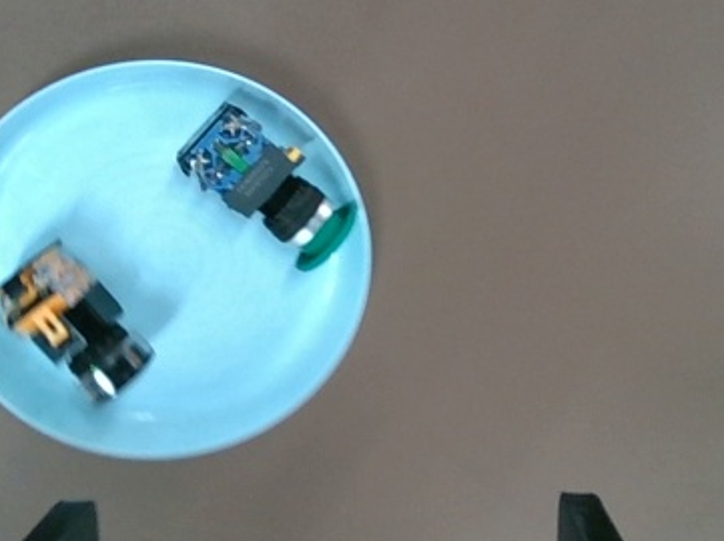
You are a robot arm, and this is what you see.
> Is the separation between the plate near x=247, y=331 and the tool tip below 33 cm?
Yep
